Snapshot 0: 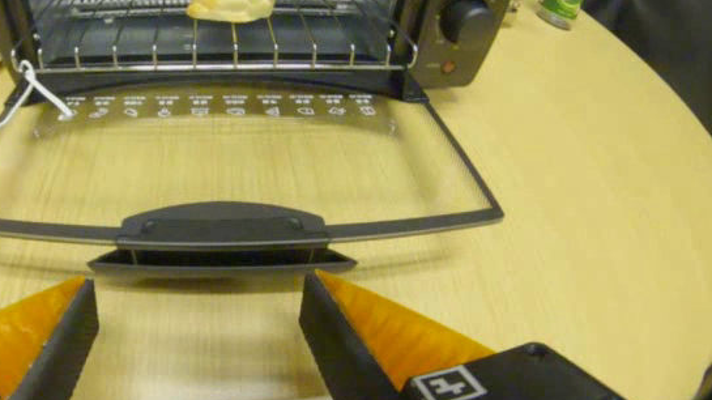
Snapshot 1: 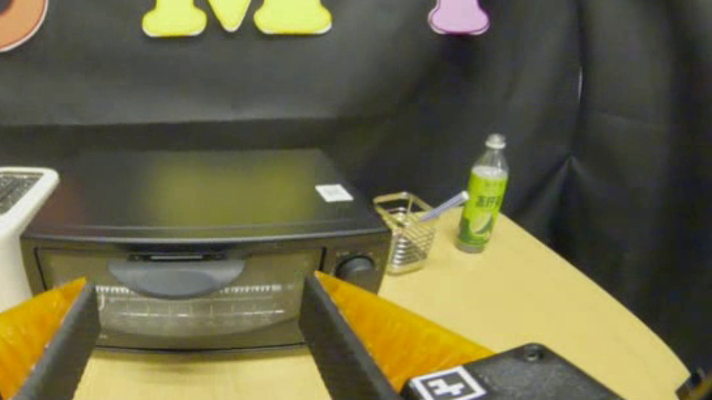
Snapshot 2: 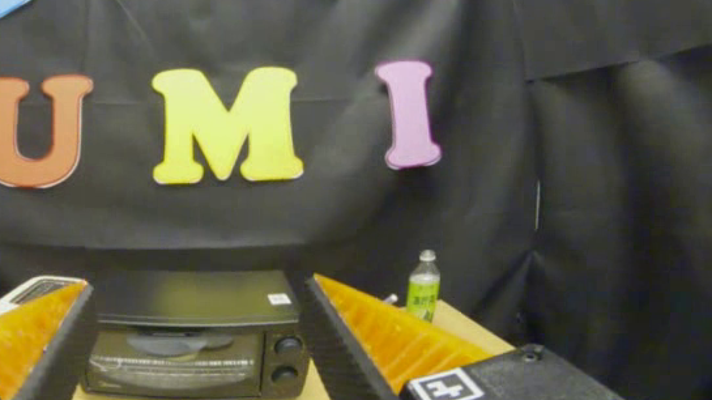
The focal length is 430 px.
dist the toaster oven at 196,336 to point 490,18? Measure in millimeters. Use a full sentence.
The distance separating the toaster oven at 196,336 and point 490,18 is roughly 1204 mm.
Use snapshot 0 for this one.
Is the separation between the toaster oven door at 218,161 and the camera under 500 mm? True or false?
true
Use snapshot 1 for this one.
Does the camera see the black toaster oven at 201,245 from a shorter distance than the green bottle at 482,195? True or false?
true
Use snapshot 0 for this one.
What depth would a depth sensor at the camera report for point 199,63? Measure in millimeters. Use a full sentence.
Relative to the camera, point 199,63 sits at a depth of 232 mm.
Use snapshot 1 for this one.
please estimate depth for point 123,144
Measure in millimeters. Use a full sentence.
Along the camera's viewing axis, point 123,144 is 636 mm out.
